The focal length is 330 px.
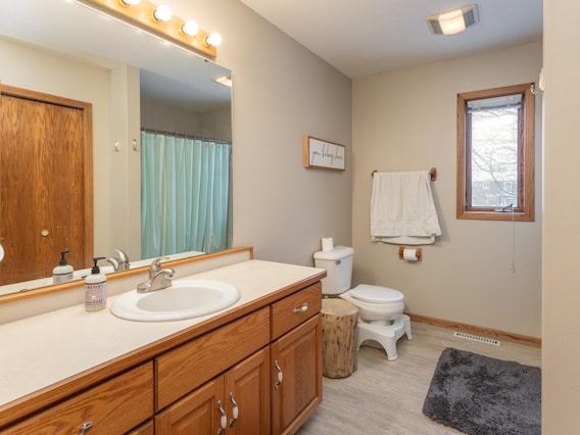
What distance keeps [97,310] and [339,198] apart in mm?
2347

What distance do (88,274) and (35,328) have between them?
325 mm

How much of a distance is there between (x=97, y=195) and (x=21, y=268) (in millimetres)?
360

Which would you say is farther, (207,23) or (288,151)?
(288,151)

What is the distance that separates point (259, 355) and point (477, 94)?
2.70 m

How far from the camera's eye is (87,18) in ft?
4.33

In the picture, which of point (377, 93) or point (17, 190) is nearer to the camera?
point (17, 190)

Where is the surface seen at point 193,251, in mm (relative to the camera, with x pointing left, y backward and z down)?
(503, -1730, 179)

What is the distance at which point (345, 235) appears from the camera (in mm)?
3241

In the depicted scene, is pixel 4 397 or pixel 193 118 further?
pixel 193 118

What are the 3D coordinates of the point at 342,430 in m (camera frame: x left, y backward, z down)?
(-0.27, -1.68, 1.09)

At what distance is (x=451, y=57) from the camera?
2.78m

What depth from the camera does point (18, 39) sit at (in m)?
1.14

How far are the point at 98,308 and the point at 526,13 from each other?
2874mm

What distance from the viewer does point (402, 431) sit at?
167 cm

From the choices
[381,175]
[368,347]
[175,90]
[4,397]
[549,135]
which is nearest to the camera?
[4,397]

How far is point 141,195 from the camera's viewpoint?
152 cm

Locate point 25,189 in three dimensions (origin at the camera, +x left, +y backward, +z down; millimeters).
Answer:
(925, -1165, -98)

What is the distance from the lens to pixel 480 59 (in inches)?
107

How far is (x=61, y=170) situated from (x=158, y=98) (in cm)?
58

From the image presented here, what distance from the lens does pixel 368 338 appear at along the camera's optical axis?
249 cm

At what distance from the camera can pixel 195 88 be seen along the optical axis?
1.77 metres

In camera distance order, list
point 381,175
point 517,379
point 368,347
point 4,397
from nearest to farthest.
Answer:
point 4,397 → point 517,379 → point 368,347 → point 381,175
